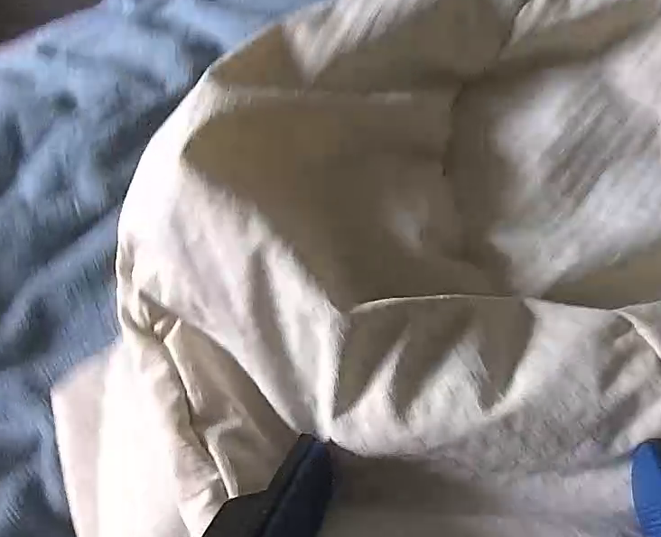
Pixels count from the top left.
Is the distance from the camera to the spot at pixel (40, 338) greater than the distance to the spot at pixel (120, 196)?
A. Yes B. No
B.
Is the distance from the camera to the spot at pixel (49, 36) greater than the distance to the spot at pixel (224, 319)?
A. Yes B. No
A.
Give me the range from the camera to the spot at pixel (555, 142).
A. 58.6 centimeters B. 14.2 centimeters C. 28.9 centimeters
B.
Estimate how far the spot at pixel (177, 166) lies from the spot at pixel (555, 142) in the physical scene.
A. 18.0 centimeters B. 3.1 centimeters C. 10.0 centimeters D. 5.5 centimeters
C.
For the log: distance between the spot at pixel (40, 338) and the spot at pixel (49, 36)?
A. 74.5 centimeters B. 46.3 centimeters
B.
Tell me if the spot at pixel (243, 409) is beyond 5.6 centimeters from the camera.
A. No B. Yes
B.
